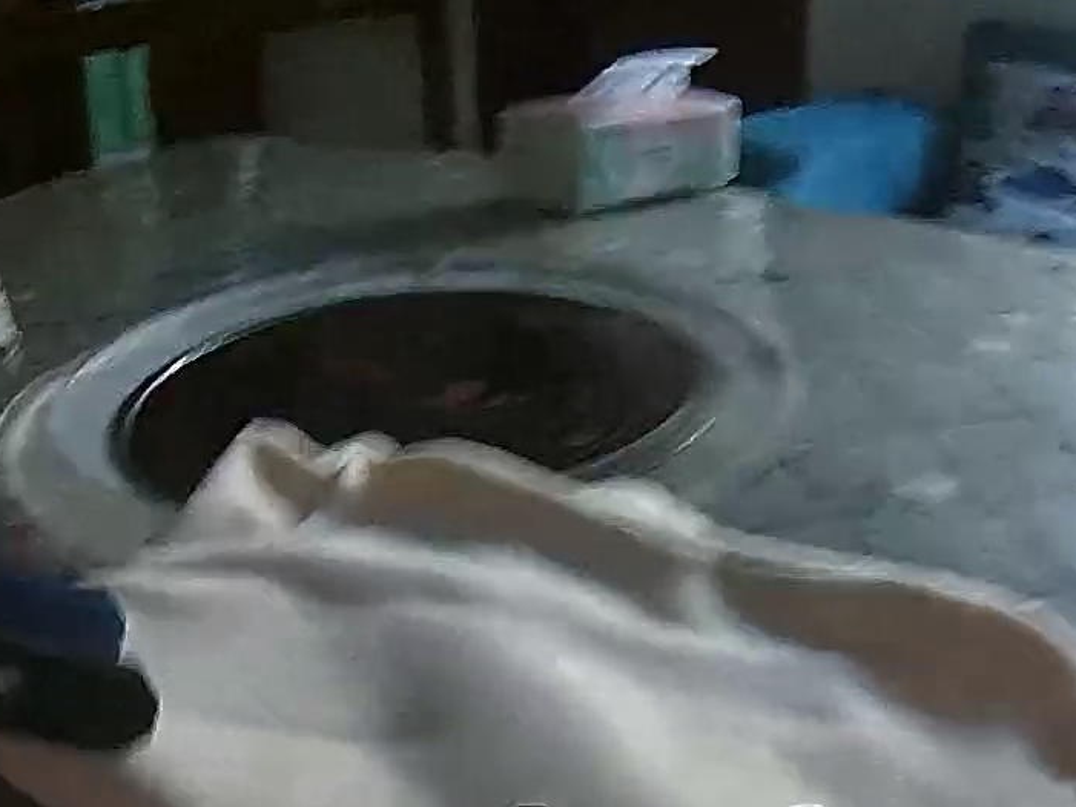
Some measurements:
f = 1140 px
I need the length of the tissue box.
Options: 6.0 inches | 2.9 inches
6.0 inches
Which is the far one, the tissue box or the round black cooktop at <551, 379>?
Options: the round black cooktop | the tissue box
the tissue box
